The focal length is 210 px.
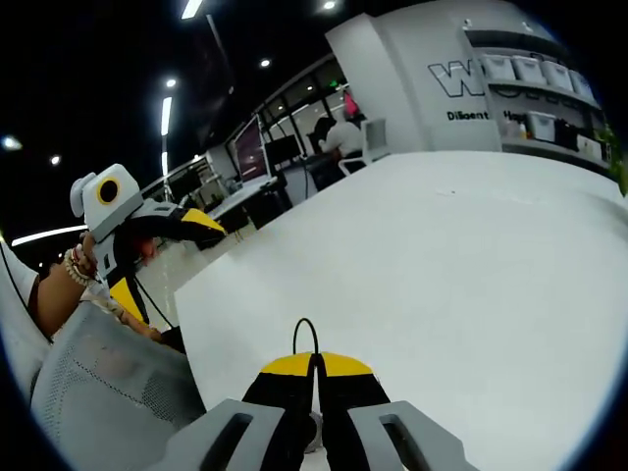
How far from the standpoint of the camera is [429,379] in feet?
0.42

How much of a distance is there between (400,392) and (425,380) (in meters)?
0.02

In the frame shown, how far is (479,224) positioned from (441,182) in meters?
0.26

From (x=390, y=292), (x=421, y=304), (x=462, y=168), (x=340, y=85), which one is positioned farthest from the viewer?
(x=340, y=85)

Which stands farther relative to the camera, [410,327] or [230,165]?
[230,165]

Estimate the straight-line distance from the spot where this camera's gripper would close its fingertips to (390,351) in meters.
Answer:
0.09

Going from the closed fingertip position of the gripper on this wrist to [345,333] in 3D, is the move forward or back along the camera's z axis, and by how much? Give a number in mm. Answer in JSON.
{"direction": "forward", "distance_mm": 82}

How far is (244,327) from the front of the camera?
0.27 meters

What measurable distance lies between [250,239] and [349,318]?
1.395ft

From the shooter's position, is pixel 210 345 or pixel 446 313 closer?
pixel 446 313

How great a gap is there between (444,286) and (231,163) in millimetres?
5582

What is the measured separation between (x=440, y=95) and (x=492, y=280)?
242.7cm

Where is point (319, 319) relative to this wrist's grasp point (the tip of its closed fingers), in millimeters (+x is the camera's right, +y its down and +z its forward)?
(-1, 22, 113)

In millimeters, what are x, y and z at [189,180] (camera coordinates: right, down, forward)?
(-2229, -1212, 3015)

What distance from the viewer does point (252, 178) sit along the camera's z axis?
2.544 ft

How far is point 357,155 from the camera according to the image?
6.256 feet

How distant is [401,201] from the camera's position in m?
0.45

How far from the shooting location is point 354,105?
195.3 centimetres

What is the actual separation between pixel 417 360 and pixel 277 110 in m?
4.71

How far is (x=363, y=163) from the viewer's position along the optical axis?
5.672 feet

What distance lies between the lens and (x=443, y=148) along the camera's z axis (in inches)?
34.71

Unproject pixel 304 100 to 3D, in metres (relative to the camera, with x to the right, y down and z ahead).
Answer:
(-0.229, -2.803, 3.191)

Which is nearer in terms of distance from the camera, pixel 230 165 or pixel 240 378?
pixel 240 378

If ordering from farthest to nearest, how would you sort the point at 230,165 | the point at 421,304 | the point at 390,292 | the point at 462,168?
1. the point at 230,165
2. the point at 462,168
3. the point at 390,292
4. the point at 421,304

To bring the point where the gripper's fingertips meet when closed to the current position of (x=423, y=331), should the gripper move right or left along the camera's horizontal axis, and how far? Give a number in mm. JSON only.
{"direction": "right", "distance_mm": 100}

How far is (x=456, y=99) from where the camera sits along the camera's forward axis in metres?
1.40

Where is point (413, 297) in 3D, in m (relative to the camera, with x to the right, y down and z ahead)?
(0.110, 0.055, 0.213)
